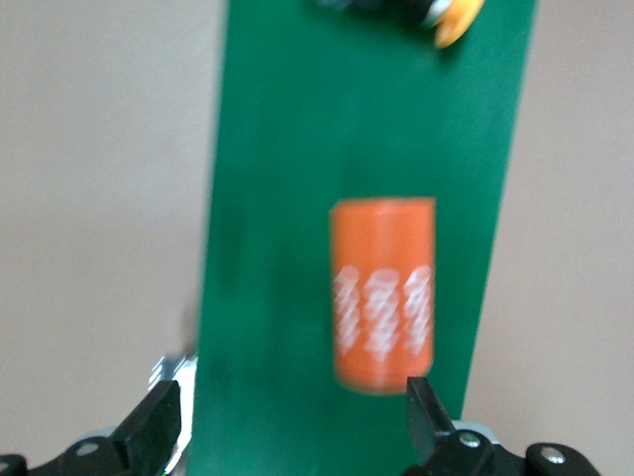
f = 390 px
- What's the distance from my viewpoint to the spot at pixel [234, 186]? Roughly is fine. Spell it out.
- seven inches
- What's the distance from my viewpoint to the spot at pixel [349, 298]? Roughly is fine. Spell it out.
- seven inches
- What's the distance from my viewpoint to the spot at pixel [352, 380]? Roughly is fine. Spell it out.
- eight inches
